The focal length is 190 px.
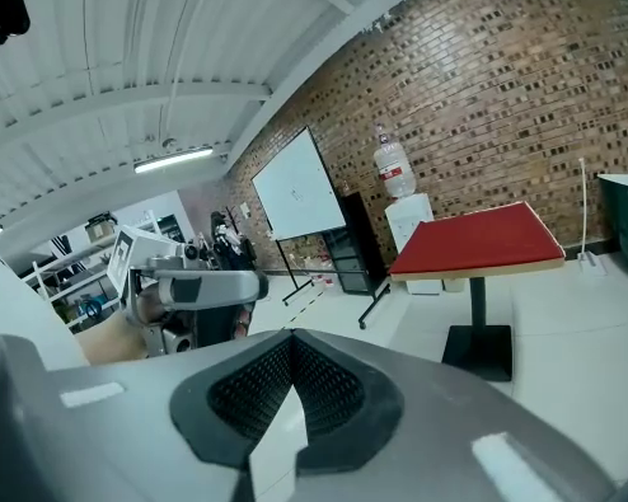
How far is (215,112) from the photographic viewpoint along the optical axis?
7.153 ft

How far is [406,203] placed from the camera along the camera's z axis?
1433 mm

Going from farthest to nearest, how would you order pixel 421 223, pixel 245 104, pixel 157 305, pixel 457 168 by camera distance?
pixel 245 104 > pixel 457 168 > pixel 421 223 > pixel 157 305

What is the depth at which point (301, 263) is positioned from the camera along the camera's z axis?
2.619 m

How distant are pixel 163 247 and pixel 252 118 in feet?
10.764

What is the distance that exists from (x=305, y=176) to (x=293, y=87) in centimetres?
133.7

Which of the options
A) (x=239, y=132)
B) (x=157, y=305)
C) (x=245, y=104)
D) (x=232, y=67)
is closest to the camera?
(x=157, y=305)

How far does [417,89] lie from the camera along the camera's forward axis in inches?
47.40

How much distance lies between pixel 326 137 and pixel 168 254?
7.305 feet

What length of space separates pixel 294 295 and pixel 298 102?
2.603 metres

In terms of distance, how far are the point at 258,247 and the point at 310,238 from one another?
2.184 m

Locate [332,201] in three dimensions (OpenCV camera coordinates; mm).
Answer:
(158, -414, 1577)

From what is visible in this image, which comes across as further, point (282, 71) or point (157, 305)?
point (282, 71)

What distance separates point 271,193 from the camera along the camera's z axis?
6.976ft

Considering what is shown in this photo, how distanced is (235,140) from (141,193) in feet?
6.636

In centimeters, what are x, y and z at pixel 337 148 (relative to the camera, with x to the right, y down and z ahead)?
(27.6, -113.1, 195.3)

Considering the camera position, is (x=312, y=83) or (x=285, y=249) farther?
(x=285, y=249)

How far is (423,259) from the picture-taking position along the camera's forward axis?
2.342 feet

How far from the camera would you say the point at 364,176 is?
1.922m

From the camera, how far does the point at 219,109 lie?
85.26 inches

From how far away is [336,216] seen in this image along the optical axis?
162.3cm

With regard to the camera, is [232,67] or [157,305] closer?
[157,305]

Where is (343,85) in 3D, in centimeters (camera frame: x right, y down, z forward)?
(33.8, -164.8, 154.5)
